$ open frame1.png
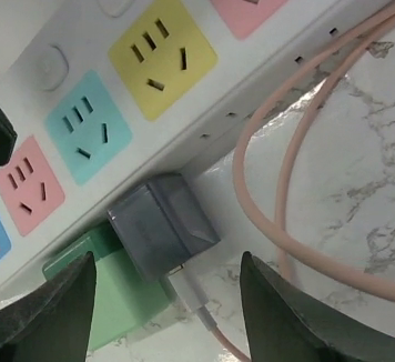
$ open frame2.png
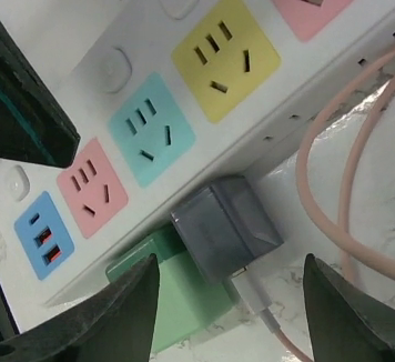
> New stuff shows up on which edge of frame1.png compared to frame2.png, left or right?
Right
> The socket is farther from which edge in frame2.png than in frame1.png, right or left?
Left
